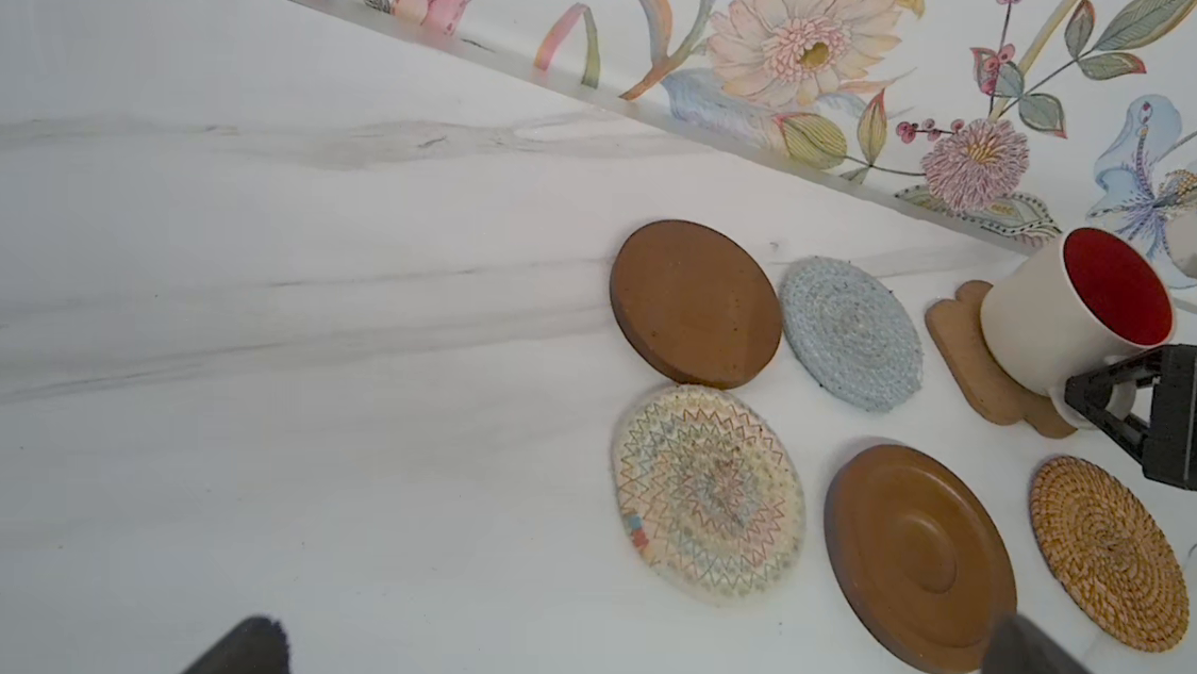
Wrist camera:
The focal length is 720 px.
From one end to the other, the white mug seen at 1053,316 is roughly 4.4in.
